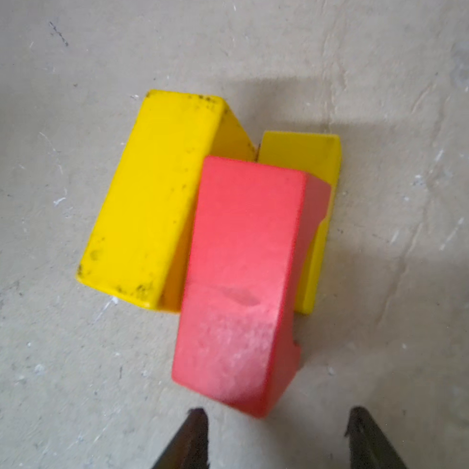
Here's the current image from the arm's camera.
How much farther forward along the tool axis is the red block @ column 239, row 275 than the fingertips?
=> Roughly 0.8 cm.
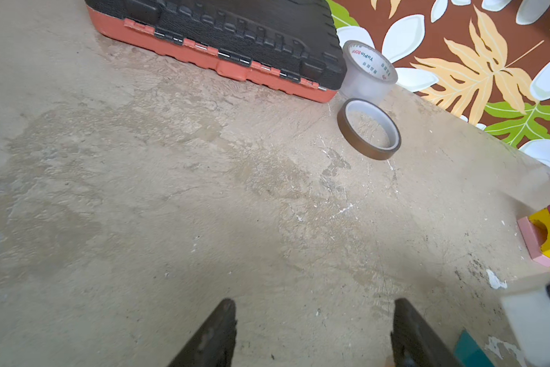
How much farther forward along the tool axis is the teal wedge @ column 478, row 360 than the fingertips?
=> Roughly 6.0 cm.
